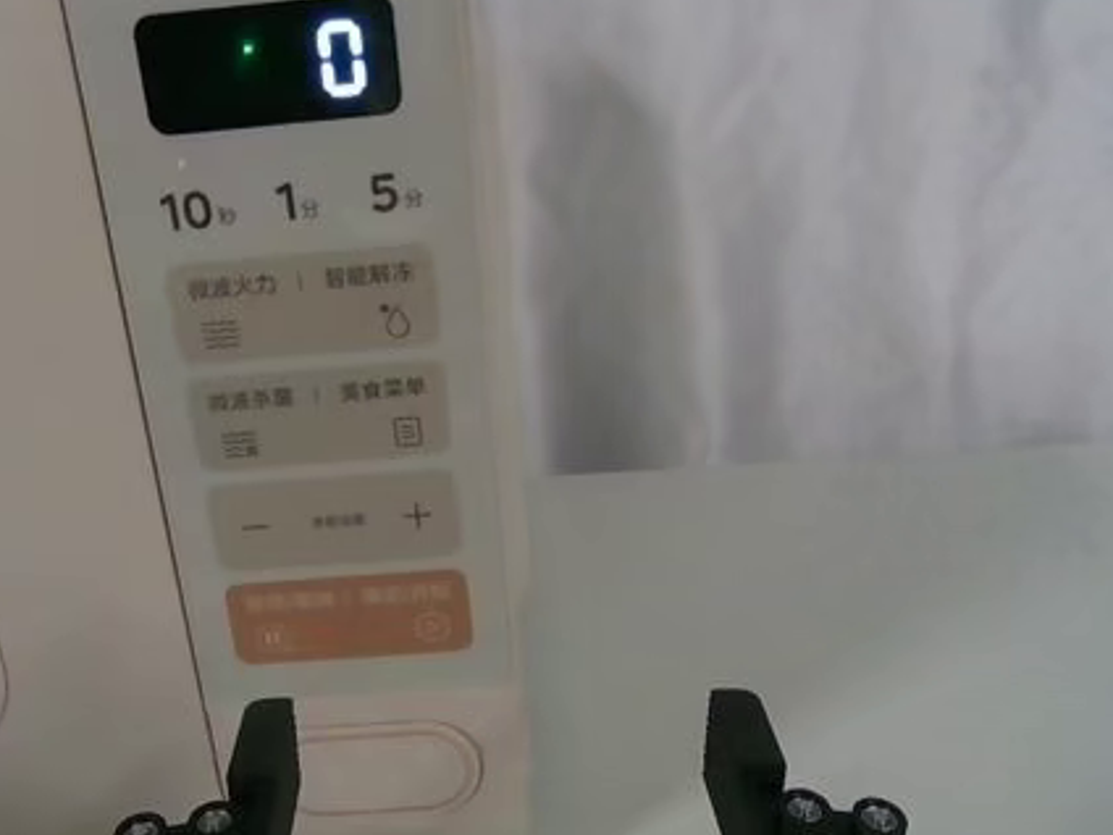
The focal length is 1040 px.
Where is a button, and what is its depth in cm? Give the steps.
Position in the image: (397, 513)
Edges: (214, 530), (455, 511)
Size in the image = sqrt((455 - 214)^2 + (530 - 511)^2) = 242 px
True size ≈ 5.7 cm
Depth = focal length * true size / size in the image = 1040 * 5.7 / 242 = 24.5 cm
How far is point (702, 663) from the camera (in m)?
0.36
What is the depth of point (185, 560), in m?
0.25
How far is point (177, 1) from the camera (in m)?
0.20
